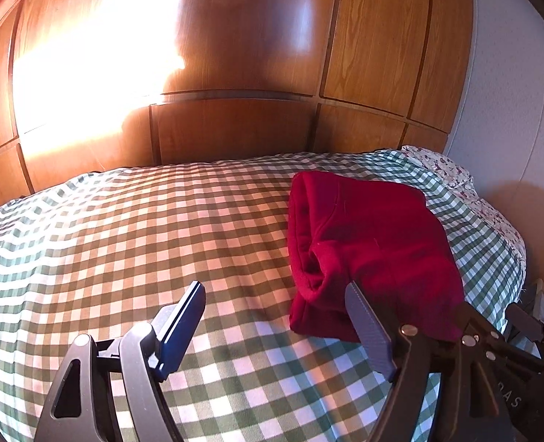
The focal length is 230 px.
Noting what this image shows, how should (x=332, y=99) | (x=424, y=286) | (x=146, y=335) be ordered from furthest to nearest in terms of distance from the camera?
(x=332, y=99) → (x=424, y=286) → (x=146, y=335)

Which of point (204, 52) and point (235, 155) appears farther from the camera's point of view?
point (235, 155)

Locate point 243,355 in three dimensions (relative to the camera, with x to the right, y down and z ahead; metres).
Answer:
(-0.024, 0.111, 0.164)

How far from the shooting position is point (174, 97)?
39.8 cm

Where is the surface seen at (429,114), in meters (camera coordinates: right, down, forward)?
(0.606, -0.420, 0.654)

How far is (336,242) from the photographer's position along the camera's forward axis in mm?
204

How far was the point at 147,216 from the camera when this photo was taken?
28.4 cm

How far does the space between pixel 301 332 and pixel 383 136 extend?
27.62 inches

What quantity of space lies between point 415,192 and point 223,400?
1.207 ft

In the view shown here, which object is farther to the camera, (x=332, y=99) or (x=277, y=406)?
(x=332, y=99)

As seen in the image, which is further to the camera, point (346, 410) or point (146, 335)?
point (346, 410)

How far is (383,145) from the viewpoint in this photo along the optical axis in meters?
0.68

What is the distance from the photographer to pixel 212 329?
17.8cm

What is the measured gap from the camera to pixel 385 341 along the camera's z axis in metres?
0.06

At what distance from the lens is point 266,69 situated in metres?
0.42

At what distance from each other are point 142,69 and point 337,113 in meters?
0.49

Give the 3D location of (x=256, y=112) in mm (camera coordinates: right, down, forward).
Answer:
(-36, -252, 485)

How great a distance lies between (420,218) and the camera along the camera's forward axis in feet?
0.83

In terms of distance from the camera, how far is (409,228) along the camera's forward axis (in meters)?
0.24

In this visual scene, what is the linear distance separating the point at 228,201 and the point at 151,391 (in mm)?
302

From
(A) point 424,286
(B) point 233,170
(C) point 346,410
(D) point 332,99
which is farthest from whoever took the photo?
(D) point 332,99

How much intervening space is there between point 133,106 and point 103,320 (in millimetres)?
419

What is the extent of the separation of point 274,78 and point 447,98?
770 millimetres
